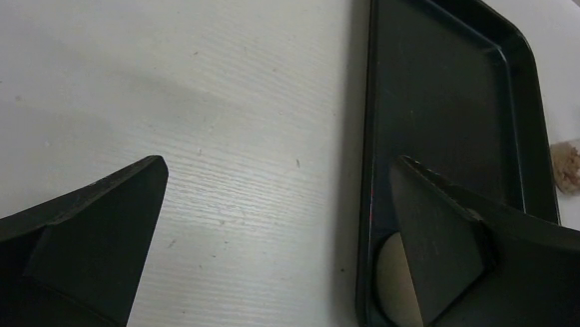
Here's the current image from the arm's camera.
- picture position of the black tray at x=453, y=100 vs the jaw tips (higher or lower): higher
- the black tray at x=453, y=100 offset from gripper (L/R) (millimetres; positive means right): +162
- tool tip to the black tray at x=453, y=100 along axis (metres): 0.167
